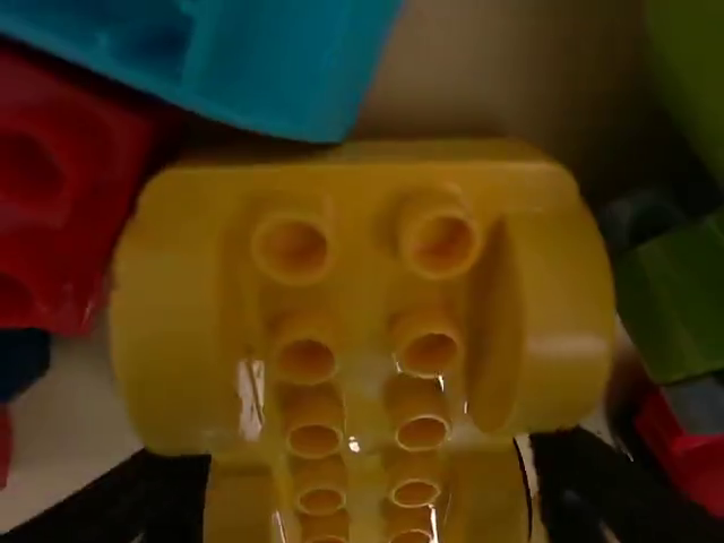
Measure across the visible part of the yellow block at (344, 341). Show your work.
Physical span ≈ 6.1 cm
Opposite edges: (110, 341), (613, 341)
Span in pixels = 613 - 110 = 503 px
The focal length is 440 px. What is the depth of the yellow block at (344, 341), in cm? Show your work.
Depth = focal length * physical span / span in pixels = 440 * 6.1 / 503 = 5.3 cm
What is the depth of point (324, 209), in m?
0.053
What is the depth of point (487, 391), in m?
0.063
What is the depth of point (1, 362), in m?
0.074
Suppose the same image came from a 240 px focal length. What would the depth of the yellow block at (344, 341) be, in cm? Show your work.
Depth = focal length * physical span / span in pixels = 240 * 6.1 / 503 = 2.9 cm
